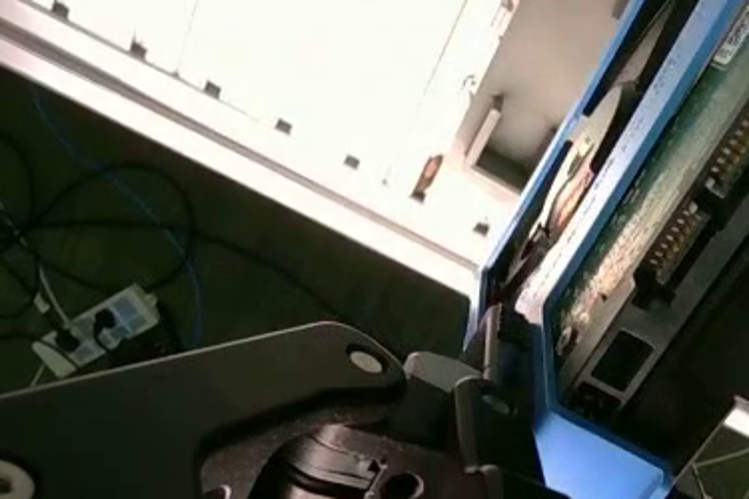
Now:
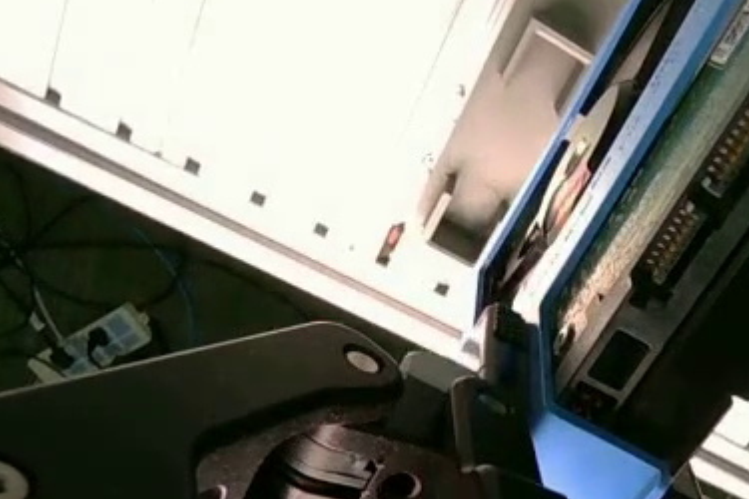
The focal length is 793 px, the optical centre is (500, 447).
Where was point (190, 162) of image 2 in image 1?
[210, 85]
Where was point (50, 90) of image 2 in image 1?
[58, 4]
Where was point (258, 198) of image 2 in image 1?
[284, 126]
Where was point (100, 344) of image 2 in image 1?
[107, 326]
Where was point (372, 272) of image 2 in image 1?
[406, 209]
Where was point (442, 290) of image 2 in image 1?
[482, 230]
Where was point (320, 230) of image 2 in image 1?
[351, 162]
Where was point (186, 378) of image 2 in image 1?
on the gripper
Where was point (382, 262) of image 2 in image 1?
[417, 198]
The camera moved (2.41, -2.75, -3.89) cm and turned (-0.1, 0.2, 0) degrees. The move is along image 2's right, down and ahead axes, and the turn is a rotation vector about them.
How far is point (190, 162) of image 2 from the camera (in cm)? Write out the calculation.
Same point in image 1: (210, 85)
Lens distortion: small
Corrected for the turn = (210, 85) rotated by (0.1, -0.2, 0) degrees = (207, 83)
Shift in y = 83 - 162 = -79 px
Pixels from centre = 83 - 447 = -364 px
Depth = (focal length * move down - pixels from centre * move ahead) / shift = (793 * (-2.75) - (-364) * (-3.89)) / (-79) = (-2180.75 - 1415.96) / (-79) = -3596.71 / (-79) = 45.5 cm
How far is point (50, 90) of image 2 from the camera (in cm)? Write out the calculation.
Same point in image 1: (58, 4)
Lens distortion: small
Corrected for the turn = (58, 4) rotated by (0.1, -0.2, 0) degrees = (54, 1)
Shift in y = 1 - 90 = -89 px
Pixels from centre = 1 - 447 = -446 px
Depth = (focal length * move down - pixels from centre * move ahead) / shift = (793 * (-2.75) - (-446) * (-3.89)) / (-89) = (-2180.75 - 1734.94) / (-89) = -3915.69 / (-89) = 44.0 cm
